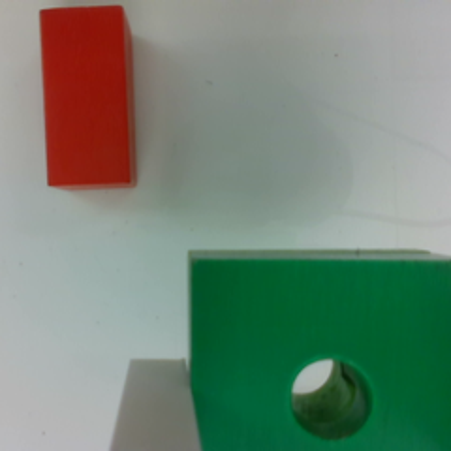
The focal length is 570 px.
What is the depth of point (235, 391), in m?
0.099
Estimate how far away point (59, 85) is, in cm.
19.4
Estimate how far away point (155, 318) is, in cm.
22.6
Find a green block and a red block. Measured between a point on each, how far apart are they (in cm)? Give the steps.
Green block: at (388, 314), depth ~ 9.9 cm
Red block: at (85, 42), depth ~ 19.3 cm
Gap across the image ~ 10.1 cm
Depth gap = 19.3 - 9.9 = 9.4 cm
Straight-line distance = sqrt(gap across the image**2 + depth gap**2) = sqrt(10.1**2 + 9.4**2) = 13.8 cm
